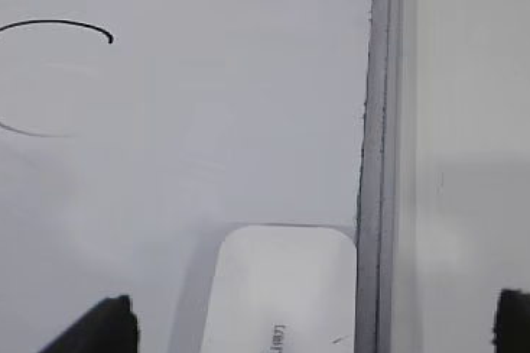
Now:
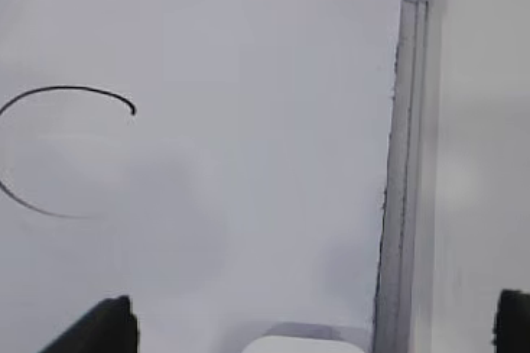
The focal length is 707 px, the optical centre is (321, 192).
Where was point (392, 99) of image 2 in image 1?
[369, 21]
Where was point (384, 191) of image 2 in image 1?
[364, 103]
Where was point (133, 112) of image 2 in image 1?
[110, 41]
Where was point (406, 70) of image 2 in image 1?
out of view
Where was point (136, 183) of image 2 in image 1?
[115, 104]
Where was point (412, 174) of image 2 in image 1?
[391, 87]
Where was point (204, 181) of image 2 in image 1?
[183, 100]
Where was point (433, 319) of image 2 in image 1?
[417, 217]
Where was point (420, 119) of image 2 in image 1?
[399, 38]
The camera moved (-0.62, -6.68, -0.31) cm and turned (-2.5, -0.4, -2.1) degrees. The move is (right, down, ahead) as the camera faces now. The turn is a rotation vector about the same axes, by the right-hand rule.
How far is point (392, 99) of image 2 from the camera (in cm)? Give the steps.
Same point in image 1: (369, 21)
Lens distortion: small
Corrected for the turn = (369, 21) rotated by (2.5, 0.4, 2.1) degrees = (381, -10)
Shift in y = -10 - 99 = -109 px
Pixels from centre = -10 - 192 = -202 px
Depth = (focal length · move down - pixels from centre · move ahead) / shift = (707 · (-6.68) - (-202) · (-0.31)) / (-109) = (-4722.76 - 62.62) / (-109) = -4785.38 / (-109) = 43.9 cm
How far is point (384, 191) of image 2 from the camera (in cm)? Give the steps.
Same point in image 1: (364, 103)
Lens distortion: small
Corrected for the turn = (364, 103) rotated by (2.5, 0.4, 2.1) degrees = (373, 73)
Shift in y = 73 - 191 = -118 px
Pixels from centre = 73 - 192 = -119 px
Depth = (focal length · move down - pixels from centre · move ahead) / shift = (707 · (-6.68) - (-119) · (-0.31)) / (-118) = (-4722.76 - 36.89) / (-118) = -4759.65 / (-118) = 40.3 cm
